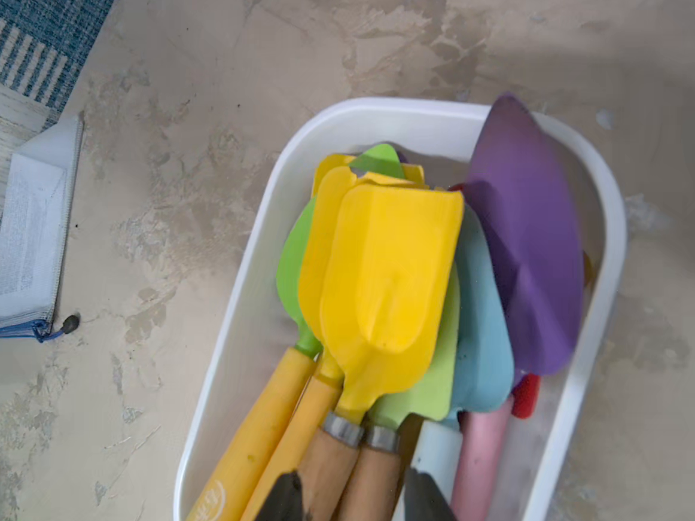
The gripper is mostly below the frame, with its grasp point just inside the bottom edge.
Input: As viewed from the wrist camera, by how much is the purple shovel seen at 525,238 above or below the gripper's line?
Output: Up: 2.8 cm
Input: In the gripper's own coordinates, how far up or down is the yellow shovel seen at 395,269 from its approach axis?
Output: Up: 0.8 cm
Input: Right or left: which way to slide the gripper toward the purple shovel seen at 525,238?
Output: Right
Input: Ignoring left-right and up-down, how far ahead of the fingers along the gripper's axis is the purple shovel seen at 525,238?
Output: About 8.4 cm
